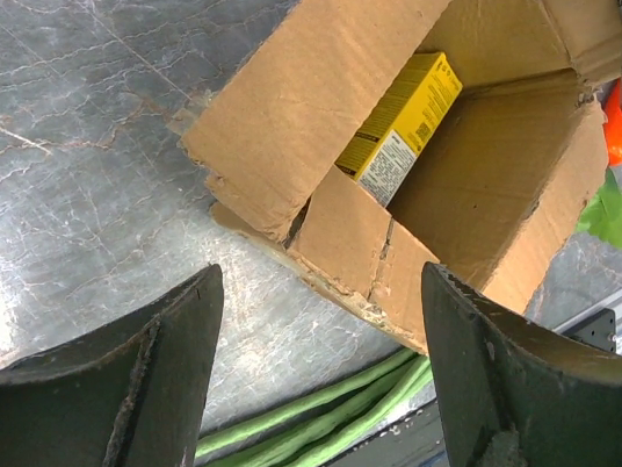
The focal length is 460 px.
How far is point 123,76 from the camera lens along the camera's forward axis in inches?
10.75

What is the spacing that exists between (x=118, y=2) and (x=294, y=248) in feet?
0.631

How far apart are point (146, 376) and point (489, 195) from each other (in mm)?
253

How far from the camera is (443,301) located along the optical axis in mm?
119

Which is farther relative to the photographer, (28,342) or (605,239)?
(605,239)

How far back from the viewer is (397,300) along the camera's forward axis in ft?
0.741

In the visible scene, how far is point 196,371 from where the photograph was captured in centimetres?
12.0

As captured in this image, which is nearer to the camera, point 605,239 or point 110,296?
point 110,296

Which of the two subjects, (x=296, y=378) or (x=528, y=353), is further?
(x=296, y=378)

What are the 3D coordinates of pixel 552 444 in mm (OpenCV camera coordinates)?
(34, 30, 64)

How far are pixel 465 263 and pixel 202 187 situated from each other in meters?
0.176

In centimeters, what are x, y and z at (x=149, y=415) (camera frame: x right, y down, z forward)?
(-3.1, 3.5, 8.9)

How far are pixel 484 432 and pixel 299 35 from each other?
153 millimetres

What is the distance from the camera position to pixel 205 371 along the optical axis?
0.429 feet

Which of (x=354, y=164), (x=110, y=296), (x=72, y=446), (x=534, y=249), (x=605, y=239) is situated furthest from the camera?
(x=605, y=239)

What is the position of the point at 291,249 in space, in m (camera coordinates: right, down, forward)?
(-0.008, 0.006, 0.190)

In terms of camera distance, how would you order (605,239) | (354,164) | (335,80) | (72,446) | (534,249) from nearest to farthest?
(72,446) < (335,80) < (534,249) < (354,164) < (605,239)

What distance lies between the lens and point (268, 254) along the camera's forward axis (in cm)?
33.5

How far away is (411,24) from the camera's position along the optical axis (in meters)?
0.202

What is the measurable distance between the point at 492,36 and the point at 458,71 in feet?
0.164

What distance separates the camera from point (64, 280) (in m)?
0.276

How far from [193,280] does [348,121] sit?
4.02 inches

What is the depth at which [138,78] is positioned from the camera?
0.277m
